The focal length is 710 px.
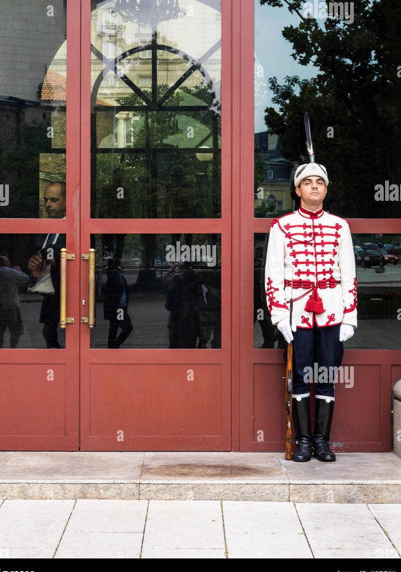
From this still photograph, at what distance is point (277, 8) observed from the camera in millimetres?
5140

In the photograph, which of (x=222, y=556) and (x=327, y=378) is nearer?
(x=222, y=556)

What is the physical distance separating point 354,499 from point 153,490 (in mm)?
1245

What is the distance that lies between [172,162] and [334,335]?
168cm

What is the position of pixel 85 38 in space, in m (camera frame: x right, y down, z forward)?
(-0.83, -1.78, 5.11)

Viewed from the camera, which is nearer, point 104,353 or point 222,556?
point 222,556

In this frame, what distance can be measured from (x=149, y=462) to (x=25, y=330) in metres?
1.30

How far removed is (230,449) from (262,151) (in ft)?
7.07

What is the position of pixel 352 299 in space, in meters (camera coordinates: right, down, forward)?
(1.03, 0.09, 4.87)

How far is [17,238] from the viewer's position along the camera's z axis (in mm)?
5147

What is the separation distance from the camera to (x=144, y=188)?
16.9 feet

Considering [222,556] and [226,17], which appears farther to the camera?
[226,17]

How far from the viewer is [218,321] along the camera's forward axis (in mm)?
5163

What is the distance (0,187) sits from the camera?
5.15 meters

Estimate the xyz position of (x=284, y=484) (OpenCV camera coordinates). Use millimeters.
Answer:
(519, 1236, 4466)

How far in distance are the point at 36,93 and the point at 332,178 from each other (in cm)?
223

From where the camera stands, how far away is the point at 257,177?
5.14 meters

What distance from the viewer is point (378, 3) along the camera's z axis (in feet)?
16.9

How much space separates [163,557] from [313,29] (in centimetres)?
372

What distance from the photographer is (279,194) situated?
203 inches

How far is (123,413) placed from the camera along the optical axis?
16.9 feet
